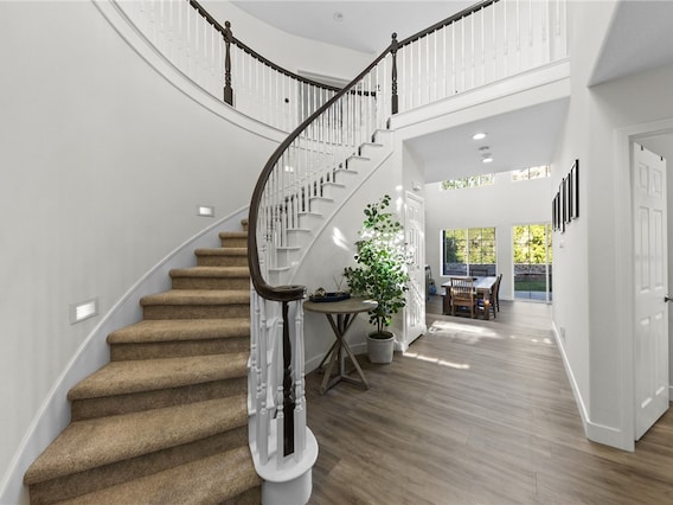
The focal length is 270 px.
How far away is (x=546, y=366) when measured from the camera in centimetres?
299

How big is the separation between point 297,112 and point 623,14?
12.9 feet

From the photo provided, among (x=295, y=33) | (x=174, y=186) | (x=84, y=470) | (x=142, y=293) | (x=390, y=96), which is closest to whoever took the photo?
(x=84, y=470)

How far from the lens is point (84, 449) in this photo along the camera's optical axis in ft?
4.21

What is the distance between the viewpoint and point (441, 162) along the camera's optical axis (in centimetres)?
443

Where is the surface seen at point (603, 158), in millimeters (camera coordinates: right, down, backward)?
(1844, -651, -1848)

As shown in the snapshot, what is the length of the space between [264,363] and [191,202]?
7.34 feet

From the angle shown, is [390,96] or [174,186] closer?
[174,186]

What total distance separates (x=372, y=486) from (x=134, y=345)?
1748 mm

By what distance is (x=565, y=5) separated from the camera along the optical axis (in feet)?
8.32

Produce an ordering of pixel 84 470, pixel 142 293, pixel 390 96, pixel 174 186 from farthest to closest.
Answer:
1. pixel 390 96
2. pixel 174 186
3. pixel 142 293
4. pixel 84 470

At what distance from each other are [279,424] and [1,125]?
1.84m

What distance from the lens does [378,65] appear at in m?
4.03

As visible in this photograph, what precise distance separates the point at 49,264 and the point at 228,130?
2574mm

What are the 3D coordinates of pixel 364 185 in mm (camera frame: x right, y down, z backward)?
(374, -883, -3599)

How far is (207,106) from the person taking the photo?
3.18 m

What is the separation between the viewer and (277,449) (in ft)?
4.55

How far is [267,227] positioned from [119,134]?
1246mm

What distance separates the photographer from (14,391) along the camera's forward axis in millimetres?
1220

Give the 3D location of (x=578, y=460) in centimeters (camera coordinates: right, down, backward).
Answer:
(152, 130, -169)

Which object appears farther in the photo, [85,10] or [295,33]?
[295,33]

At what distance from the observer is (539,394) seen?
245 centimetres
